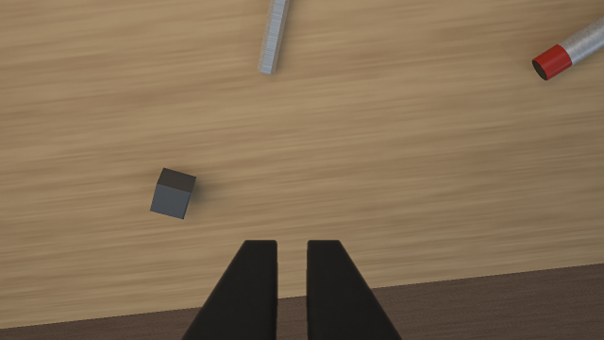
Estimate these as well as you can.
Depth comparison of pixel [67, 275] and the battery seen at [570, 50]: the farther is pixel [67, 275].
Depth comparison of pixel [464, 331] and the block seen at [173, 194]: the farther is pixel [464, 331].
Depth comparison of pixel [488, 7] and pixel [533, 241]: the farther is pixel [533, 241].
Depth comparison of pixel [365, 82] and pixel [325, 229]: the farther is pixel [325, 229].
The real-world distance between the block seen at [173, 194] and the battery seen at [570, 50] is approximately 23.0 centimetres.
